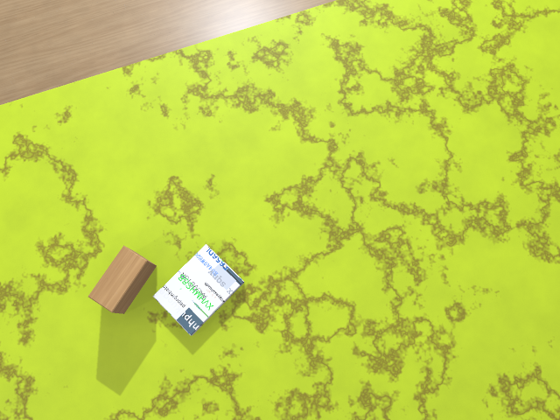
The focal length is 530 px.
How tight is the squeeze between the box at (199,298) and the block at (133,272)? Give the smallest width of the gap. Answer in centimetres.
2

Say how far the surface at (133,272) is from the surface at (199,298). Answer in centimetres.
8

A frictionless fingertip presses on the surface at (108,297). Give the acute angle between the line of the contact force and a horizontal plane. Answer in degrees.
90

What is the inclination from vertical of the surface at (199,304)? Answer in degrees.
90

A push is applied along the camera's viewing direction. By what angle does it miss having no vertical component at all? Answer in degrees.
77

